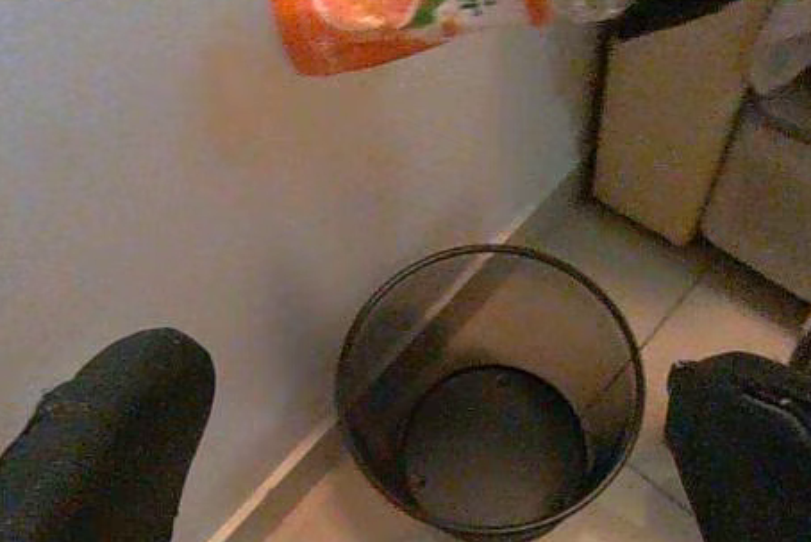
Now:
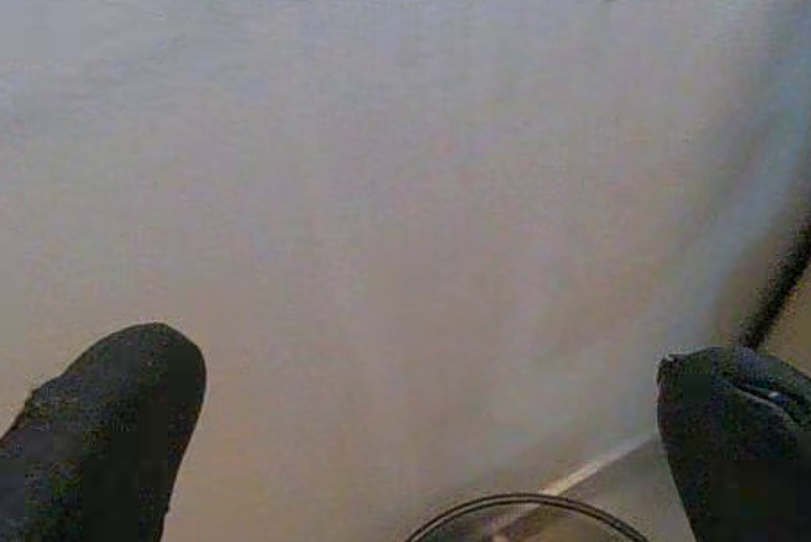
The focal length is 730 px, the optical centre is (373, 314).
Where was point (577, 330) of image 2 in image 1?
[439, 62]
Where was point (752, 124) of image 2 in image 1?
out of view
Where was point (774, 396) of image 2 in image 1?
on the gripper
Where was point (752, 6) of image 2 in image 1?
out of view
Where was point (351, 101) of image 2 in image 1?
out of view
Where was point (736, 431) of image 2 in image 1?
on the gripper
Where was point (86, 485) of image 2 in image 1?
on the gripper
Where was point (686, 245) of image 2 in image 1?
out of view
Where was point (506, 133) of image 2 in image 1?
out of view
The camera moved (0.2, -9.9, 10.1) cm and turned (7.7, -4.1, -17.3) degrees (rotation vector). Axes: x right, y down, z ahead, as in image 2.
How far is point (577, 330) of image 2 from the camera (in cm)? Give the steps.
Same point in image 1: (439, 62)
Lens distortion: small
Without the rotation = (439, 62) rotated by (-7.7, 4.1, 17.3) degrees = (544, 201)
Shift in y = 201 - 330 = -129 px
Pixels from centre = 201 - 314 = -113 px
Depth = (focal length · move down - pixels from centre · move ahead) / shift = (730 · (-9.9) - (-113) · 10.1) / (-129) = (-7227 - (-1141.3)) / (-129) = -6085.7 / (-129) = 47.2 cm
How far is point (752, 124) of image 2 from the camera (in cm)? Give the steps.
Same point in image 1: out of view, so can't triangulate
Depth ≈ 39.3 cm
